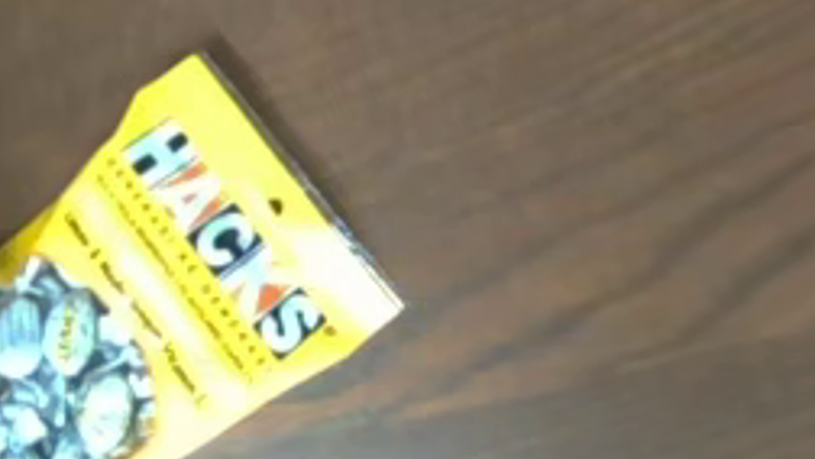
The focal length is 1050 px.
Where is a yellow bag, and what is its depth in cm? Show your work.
Pixel: (182, 292)
Endpoints: (38, 218), (202, 443)
Apparent span = sqrt((202 - 38)^2 + (443 - 218)^2) = 278 px
True span ≈ 9.6 cm
Depth = focal length * true span / apparent span = 1050 * 9.6 / 278 = 36.3 cm
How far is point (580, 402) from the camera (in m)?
0.337
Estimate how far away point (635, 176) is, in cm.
34.3
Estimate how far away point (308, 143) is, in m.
0.371
